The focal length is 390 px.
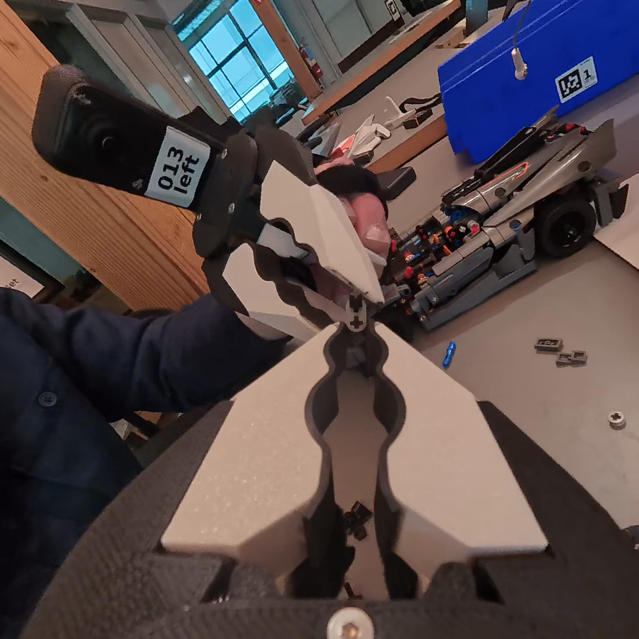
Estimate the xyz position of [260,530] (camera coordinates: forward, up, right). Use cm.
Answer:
(6.3, -3.6, -0.9)

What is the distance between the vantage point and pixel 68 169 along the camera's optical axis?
20.5 cm

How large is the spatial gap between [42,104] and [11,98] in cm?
61.6

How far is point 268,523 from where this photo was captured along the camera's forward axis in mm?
64

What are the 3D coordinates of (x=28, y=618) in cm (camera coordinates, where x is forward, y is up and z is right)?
(29.8, -23.2, -22.0)

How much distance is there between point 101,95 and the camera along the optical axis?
0.199 metres

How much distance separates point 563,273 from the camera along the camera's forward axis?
11.51 inches

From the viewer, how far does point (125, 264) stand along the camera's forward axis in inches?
31.64

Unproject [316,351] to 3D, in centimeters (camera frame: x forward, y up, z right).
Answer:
(11.2, -1.0, 0.0)

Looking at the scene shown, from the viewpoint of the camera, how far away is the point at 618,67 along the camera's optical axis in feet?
1.498

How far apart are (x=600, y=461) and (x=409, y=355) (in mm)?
148

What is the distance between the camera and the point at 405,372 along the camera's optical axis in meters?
0.102

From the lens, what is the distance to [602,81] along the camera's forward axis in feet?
1.536

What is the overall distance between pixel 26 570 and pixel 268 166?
368mm

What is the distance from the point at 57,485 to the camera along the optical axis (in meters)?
0.365
